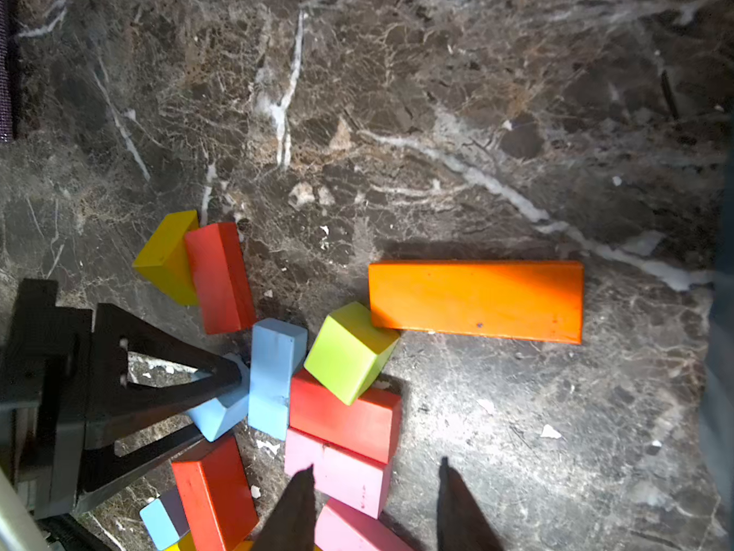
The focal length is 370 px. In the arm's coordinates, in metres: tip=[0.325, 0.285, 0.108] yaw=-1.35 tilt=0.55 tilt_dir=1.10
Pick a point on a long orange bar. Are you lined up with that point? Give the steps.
Long orange bar: pixel (474, 300)
Going straight down, the gripper lands at: (454, 367)
Error right in the picture ≈ 0.011 m
Error up in the picture ≈ 0.033 m
Picture right, in the arm's axes = (cos(yaw), sin(yaw)) = (cos(-1.35), sin(-1.35)) = (0.219, -0.976)
Picture up, in the arm's axes = (-sin(yaw), cos(yaw)) = (0.976, 0.219)
Move = error right × picture right + error up × picture up = 0.011 × (0.219, -0.976) + 0.033 × (0.976, 0.219) = (0.035, -0.004) m
New position = tip + move = (0.325, 0.285) + (0.035, -0.004) = (0.360, 0.281) m
Distance to move = √(0.035² + (-0.004)²) = 0.035 m
Lined up (within 0.02 m)? 0.035 ≥ 0.02, so no
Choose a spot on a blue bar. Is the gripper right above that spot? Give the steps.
Blue bar: pixel (272, 377)
Going straight down, the gripper lands at: (454, 367)
Error right in the picture ≈ -0.099 m
Error up in the picture ≈ -0.017 m
Picture right, in the arm's axes = (cos(yaw), sin(yaw)) = (cos(-1.35), sin(-1.35)) = (0.219, -0.976)
Picture up, in the arm's axes = (-sin(yaw), cos(yaw)) = (0.976, 0.219)
Move = error right × picture right + error up × picture up = -0.099 × (0.219, -0.976) + (-0.017) × (0.976, 0.219) = (-0.038, 0.093) m
New position = tip + move = (0.325, 0.285) + (-0.038, 0.093) = (0.287, 0.378) m
Distance to move = √((-0.038)² + 0.093²) = 0.100 m
Lined up (within 0.02 m)? 0.100 ≥ 0.02, so no
